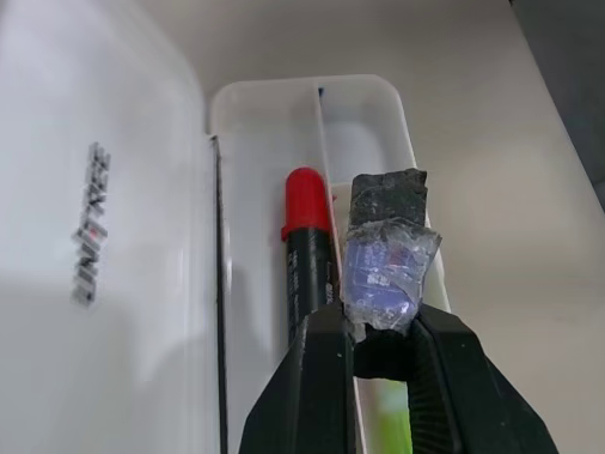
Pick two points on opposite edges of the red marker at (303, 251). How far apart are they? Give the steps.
Physical size ≈ 1.9 cm
Endpoints: (286, 253), (334, 250)
Apparent size = sqrt((334 - 286)^2 + (253 - 250)^2) = 48 px
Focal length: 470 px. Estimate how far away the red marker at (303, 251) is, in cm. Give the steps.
Distance from the camera = focal length * physical size / apparent size = 470 * 1.9 / 48 = 18.6 cm
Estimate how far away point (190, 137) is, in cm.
20.1
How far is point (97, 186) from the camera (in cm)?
14.0
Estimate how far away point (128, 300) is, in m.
0.144
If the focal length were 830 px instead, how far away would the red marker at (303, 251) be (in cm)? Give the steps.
Distance from the camera = focal length * physical size / apparent size = 830 * 1.9 / 48 = 32.9 cm
